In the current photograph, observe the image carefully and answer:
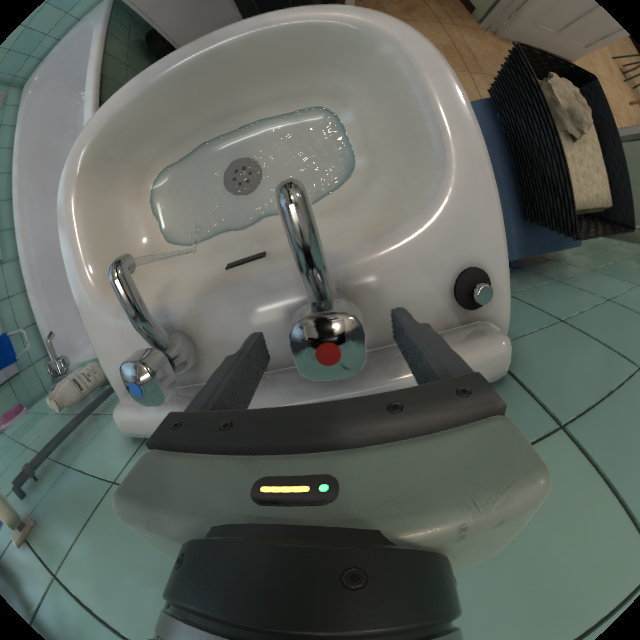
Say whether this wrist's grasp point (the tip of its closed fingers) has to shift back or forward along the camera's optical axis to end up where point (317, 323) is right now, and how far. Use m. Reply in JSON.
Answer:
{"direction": "back", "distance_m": 0.031}

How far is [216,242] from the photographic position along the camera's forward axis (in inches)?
13.02

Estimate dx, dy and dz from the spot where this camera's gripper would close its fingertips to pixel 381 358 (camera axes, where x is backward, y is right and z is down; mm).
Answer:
(-35, 49, 23)

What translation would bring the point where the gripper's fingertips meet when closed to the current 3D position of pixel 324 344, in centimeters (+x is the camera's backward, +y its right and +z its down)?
(3.3, -0.3, 0.3)

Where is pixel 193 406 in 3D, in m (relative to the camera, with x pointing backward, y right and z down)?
(-0.101, -0.058, 0.039)

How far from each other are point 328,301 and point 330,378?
5.2cm

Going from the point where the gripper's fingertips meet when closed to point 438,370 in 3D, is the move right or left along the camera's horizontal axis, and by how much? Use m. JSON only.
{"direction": "right", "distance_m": 0.042}

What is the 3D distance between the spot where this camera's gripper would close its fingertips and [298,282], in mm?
69

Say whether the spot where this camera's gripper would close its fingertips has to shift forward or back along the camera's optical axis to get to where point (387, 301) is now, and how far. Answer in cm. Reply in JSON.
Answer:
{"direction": "forward", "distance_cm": 4.6}

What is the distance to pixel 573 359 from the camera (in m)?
0.18

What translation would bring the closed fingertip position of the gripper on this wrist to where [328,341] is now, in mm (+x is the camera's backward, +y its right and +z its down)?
(32, -1, 2)

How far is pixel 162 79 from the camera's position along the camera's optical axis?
0.16 m

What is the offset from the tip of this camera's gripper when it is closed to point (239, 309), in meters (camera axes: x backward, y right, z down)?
(-0.055, -0.085, -0.022)

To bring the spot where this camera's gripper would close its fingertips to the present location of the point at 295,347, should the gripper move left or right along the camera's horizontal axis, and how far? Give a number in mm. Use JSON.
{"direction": "left", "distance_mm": 22}

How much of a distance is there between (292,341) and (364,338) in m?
0.05

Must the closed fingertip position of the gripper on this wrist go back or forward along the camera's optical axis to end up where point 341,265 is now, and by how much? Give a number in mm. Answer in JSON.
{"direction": "forward", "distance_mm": 38}

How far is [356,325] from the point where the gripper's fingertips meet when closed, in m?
0.04

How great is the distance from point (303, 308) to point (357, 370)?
0.182 ft

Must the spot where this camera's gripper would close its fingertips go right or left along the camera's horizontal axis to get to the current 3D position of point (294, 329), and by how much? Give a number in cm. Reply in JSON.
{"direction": "left", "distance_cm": 2.2}

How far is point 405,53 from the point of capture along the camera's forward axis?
0.14 meters
